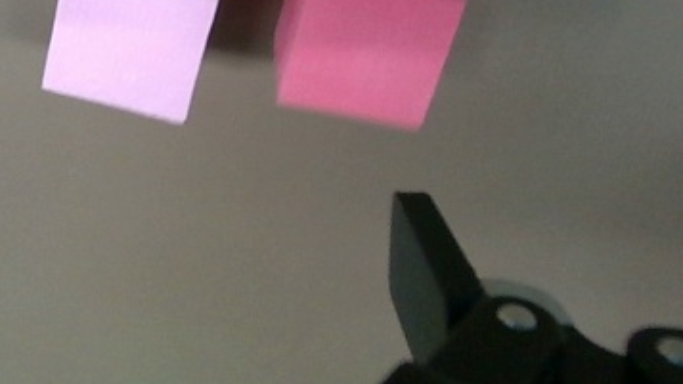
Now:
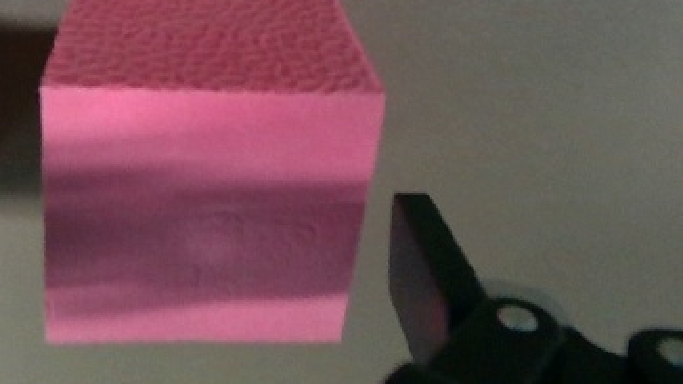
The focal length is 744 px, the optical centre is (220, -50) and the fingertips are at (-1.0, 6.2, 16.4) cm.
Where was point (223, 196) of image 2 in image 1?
[379, 38]
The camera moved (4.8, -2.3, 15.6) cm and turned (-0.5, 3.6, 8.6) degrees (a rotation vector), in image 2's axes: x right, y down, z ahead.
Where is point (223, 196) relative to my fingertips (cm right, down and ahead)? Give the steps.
Same point in image 1: (379, 38)
Lens distortion: small
Corrected for the turn = (379, 38) rotated by (0.5, -3.6, -8.6) degrees = (341, 9)
Shift in y = 9 - 196 = -187 px
Pixels from centre = 9 - (-50) = 59 px
Depth = (focal length · move down - pixels from centre · move ahead) / shift = (744 · (-2.3) - 59 · 15.6) / (-187) = (-1711.2 - 920.4) / (-187) = -2631.6 / (-187) = 14.1 cm
Right of the camera = (x - centre x) · depth / focal length = (223 - 220) · 14.1 / 744 = 0.1 cm
Down from the camera = (y - centre y) · depth / focal length = (196 - (-50)) · 14.1 / 744 = 4.7 cm
Offset = (right, down, depth) - fingertips = (0.1, 4.7, 14.1) - (-1.0, 6.2, 16.4) = (1.1, -1.5, -2.3) cm
Would closing now pinch that exact spot? maybe
